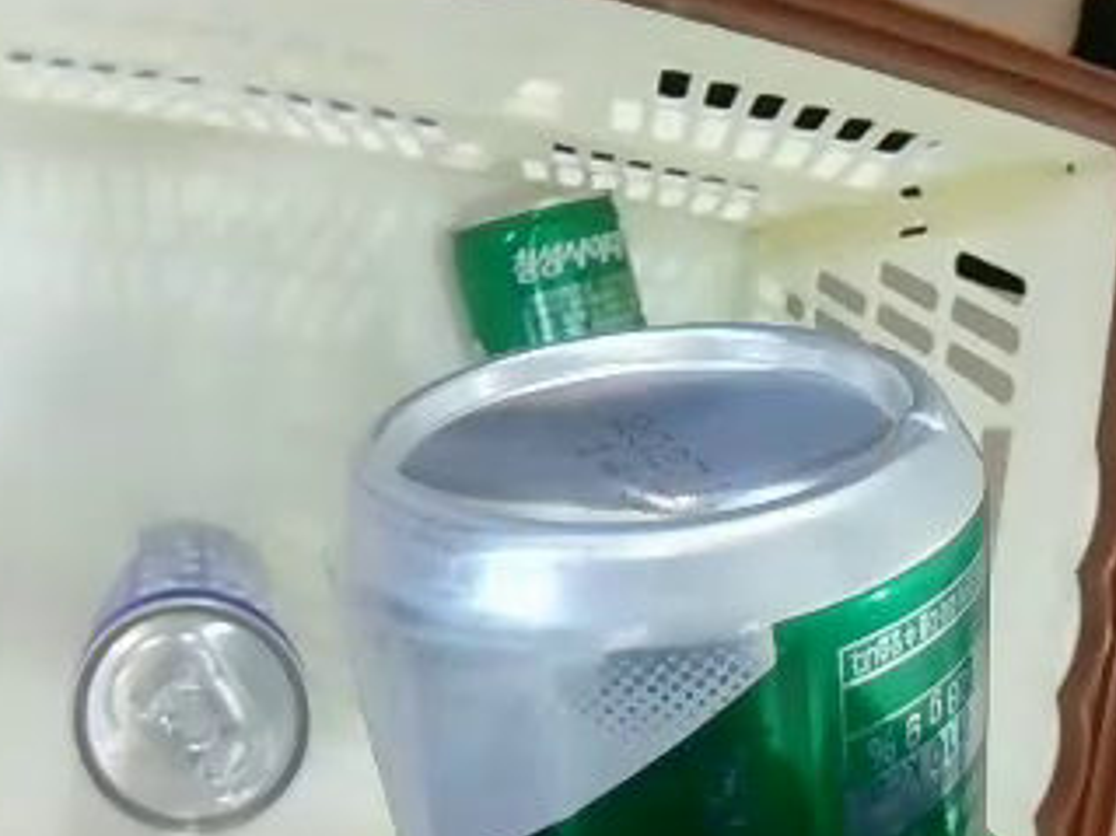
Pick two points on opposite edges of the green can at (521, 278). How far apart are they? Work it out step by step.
Real span ≈ 5.0 cm
Opposite edges: (459, 292), (627, 255)
Span in pixels = √((627 − 459)² + (292 − 255)²) = 172 px
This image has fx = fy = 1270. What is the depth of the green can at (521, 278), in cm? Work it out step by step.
Depth = focal length × real span ÷ span in pixels = 1270 × 5.0 ÷ 172 = 36.9 cm
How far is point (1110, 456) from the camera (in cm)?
24.8
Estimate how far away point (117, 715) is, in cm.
24.7
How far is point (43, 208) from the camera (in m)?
0.348
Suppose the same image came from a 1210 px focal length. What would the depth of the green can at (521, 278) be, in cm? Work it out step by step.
Depth = focal length × real span ÷ span in pixels = 1210 × 5.0 ÷ 172 = 35.2 cm
